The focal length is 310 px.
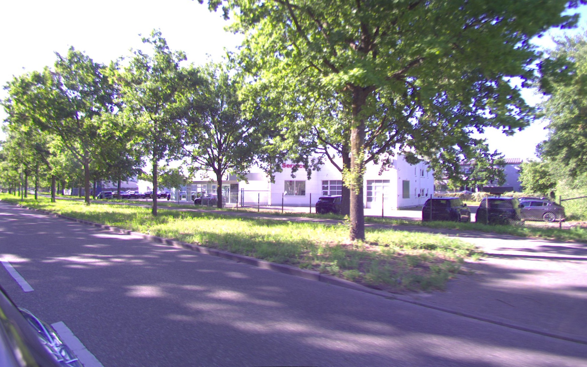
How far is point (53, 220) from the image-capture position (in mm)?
16119

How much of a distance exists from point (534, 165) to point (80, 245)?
59.2m

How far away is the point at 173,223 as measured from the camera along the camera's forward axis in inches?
520

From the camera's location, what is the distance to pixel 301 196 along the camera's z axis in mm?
41058

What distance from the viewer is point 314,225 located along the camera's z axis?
38.6 feet

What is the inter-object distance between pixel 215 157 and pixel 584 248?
70.1 ft

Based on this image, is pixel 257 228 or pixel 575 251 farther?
pixel 257 228

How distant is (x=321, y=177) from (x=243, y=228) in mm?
30128

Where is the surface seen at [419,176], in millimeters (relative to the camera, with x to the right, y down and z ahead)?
(18035, -800, 42148)

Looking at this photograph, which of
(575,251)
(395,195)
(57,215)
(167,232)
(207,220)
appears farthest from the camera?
(395,195)

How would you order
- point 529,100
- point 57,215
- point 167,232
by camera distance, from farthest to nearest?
1. point 57,215
2. point 167,232
3. point 529,100

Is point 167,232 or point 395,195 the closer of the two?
point 167,232

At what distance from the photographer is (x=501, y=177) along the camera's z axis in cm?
5182

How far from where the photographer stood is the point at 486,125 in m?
13.5

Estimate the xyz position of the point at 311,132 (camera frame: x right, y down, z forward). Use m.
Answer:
(1.14, -2.40, 15.09)

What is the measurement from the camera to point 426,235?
8.81 m

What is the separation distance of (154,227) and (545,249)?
12.0 metres

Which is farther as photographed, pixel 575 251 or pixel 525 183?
pixel 525 183

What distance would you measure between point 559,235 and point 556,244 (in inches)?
64.2

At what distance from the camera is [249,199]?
146ft

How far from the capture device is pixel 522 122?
642 centimetres

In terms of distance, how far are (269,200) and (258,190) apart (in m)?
2.18

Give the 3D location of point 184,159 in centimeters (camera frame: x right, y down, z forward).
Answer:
(-885, -188, 2575)
